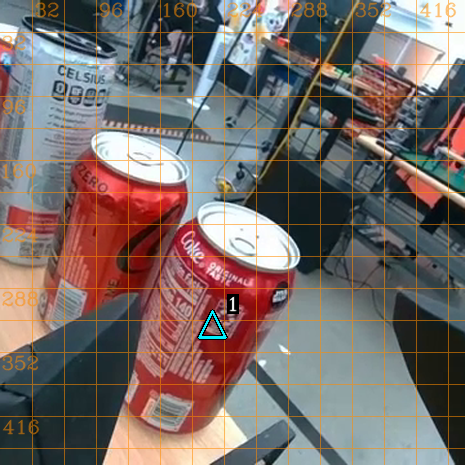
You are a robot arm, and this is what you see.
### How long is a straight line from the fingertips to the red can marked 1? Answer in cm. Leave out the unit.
8

